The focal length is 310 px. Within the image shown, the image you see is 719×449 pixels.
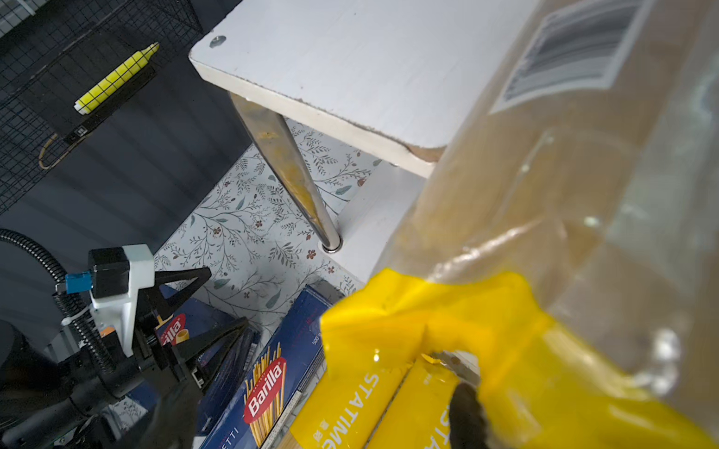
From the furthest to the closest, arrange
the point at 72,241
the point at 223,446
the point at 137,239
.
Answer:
the point at 137,239 → the point at 72,241 → the point at 223,446

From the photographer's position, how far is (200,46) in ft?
0.664

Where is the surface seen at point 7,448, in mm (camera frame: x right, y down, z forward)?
(-291, 175, 223)

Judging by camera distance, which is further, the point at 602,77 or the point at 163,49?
the point at 163,49

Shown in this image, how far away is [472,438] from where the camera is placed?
84 mm

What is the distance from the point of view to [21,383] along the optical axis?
204 millimetres

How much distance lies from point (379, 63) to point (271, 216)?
0.456 metres

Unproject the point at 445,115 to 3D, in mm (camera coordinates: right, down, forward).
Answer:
(32, -39, 124)

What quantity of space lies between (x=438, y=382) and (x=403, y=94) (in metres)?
0.328

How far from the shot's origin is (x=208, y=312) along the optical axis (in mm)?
418

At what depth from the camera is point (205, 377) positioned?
0.296 m

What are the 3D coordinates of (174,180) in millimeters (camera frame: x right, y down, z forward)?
(-390, -86, 613)

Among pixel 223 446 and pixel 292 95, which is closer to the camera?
pixel 292 95

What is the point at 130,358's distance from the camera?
0.268 metres

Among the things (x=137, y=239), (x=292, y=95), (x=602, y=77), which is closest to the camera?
(x=602, y=77)

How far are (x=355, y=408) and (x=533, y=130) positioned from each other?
376 millimetres

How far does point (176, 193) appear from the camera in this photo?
62.7 cm

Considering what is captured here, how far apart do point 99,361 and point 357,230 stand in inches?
12.30

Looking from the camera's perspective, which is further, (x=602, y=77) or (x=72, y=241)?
(x=72, y=241)

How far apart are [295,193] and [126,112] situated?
1.328ft

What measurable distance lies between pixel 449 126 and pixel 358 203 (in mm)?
341

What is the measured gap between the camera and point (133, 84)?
0.362 meters

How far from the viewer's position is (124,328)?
256mm
